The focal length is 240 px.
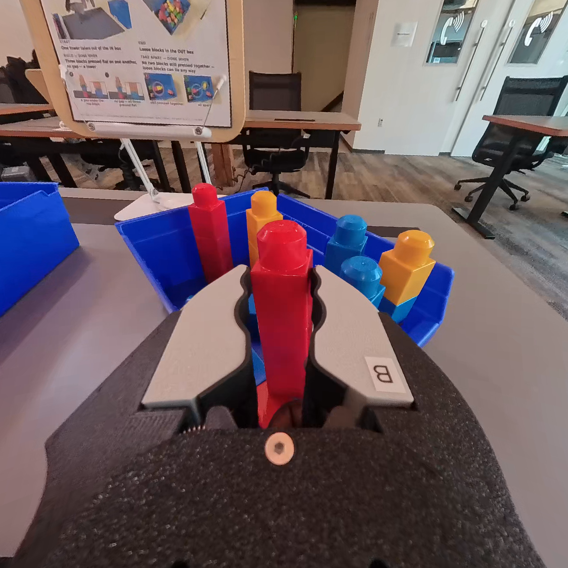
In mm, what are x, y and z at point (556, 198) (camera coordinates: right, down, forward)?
(2975, -927, 2598)

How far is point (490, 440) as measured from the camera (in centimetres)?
20.0

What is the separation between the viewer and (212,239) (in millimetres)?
292

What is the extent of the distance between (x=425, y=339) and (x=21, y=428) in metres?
0.36

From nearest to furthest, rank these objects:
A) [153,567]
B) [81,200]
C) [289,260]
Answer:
[153,567], [289,260], [81,200]

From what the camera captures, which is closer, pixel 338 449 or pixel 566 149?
pixel 338 449

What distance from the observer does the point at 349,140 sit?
4.41m

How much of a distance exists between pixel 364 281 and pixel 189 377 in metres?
0.12

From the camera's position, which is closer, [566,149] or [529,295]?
[529,295]

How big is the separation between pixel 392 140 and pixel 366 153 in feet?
1.46

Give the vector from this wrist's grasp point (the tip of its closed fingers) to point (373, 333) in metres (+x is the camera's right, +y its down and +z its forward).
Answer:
(0.033, 0.026, -0.060)

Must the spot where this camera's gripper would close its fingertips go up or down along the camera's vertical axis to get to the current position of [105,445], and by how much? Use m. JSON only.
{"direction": "down", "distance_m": 0.045}

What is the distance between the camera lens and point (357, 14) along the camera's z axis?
159.89 inches

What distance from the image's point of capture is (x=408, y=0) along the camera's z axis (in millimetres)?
3059

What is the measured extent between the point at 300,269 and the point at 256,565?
0.345 ft

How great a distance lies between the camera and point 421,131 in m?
3.93

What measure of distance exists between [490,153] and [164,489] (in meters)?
3.31

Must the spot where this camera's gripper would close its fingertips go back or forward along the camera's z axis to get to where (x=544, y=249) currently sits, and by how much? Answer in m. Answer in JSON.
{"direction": "forward", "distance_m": 1.653}

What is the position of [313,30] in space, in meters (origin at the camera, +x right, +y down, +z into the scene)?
(0.566, -4.820, 4.533)

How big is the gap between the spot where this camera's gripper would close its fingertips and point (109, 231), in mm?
467

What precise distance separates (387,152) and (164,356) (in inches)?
198.85

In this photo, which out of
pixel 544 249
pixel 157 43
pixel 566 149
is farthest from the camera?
pixel 544 249

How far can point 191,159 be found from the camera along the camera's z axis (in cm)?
372.2

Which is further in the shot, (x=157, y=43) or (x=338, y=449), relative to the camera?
(x=157, y=43)

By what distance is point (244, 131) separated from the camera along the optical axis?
1587 mm

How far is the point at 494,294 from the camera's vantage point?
34.3 cm

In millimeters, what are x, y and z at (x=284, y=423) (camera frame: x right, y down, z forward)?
(0, 95, 162)
